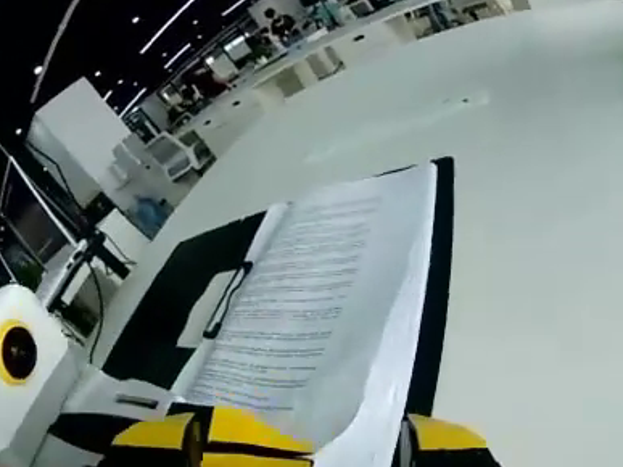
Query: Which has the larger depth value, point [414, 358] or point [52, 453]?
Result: Point [414, 358].
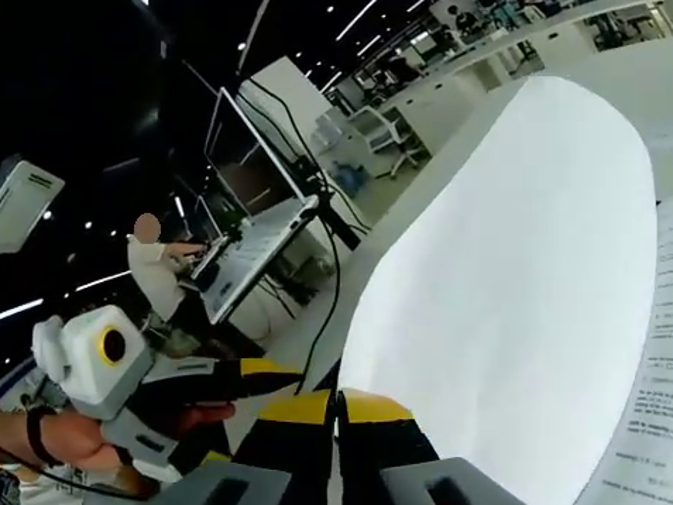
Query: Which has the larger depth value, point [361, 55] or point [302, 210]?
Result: Point [361, 55].
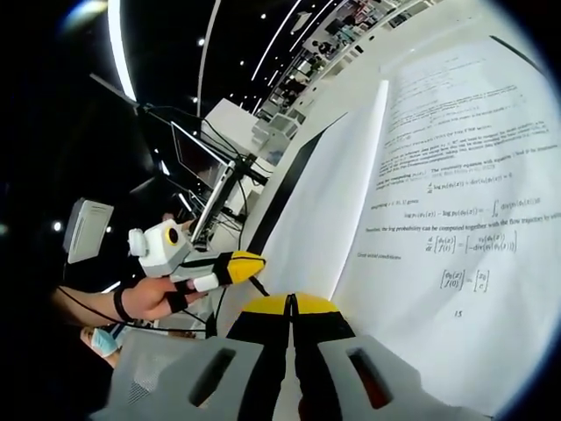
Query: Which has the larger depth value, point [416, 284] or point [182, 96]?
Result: Point [182, 96].
